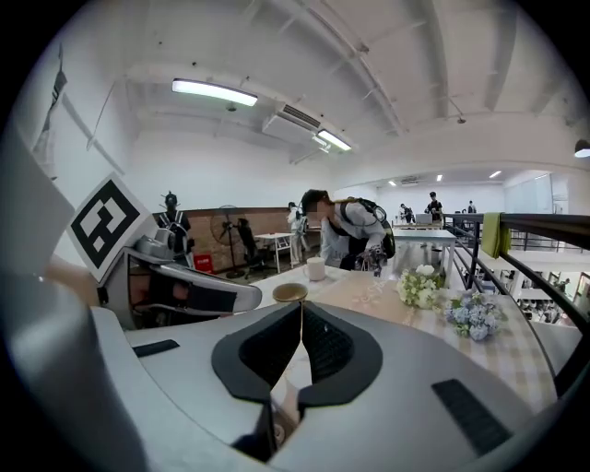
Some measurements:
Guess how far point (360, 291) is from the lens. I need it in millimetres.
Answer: 471 millimetres.
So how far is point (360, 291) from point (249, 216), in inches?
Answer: 118.0 inches.
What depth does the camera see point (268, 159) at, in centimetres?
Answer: 320.6 centimetres.
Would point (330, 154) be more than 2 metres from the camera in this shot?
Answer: Yes.
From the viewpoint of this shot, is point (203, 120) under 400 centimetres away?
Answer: Yes.
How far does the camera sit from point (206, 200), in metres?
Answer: 2.399 metres.
